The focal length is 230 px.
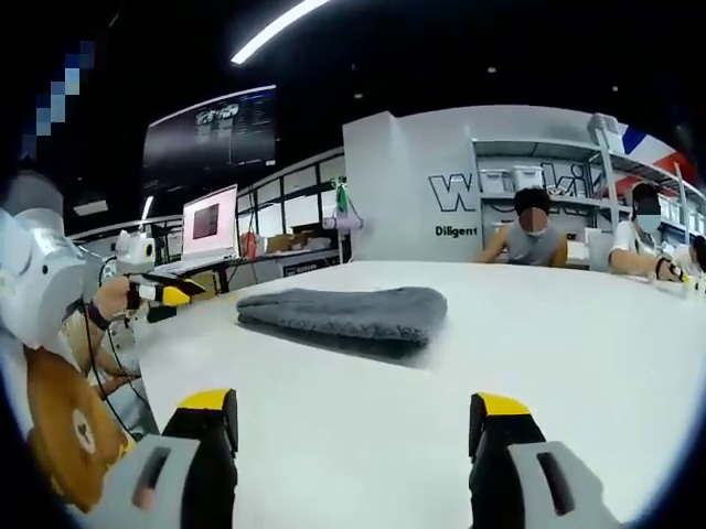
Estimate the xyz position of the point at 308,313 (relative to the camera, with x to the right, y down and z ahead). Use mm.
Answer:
(-75, 49, 370)

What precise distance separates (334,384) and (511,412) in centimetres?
20.2

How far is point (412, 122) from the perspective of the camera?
2320 millimetres

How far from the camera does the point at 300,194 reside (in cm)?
414.3

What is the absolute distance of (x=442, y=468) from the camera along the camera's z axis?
0.381 ft

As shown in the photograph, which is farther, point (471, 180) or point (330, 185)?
point (330, 185)

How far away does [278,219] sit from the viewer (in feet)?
15.078

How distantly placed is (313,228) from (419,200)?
1.829 meters

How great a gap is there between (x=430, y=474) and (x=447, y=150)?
289.9 centimetres

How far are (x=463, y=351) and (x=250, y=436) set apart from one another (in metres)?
0.270

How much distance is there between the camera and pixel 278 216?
4.577 meters

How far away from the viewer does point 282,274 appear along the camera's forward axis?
2371 millimetres

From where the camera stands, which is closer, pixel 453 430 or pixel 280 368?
pixel 453 430

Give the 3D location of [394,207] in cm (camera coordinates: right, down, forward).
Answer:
(48.2, -91.9, 268.1)

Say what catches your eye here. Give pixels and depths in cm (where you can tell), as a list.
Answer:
- monitor (207, 226): 72.5 cm
- table (574, 331)

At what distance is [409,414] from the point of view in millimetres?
182

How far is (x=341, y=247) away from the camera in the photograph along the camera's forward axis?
2.787m

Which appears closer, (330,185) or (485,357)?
(485,357)
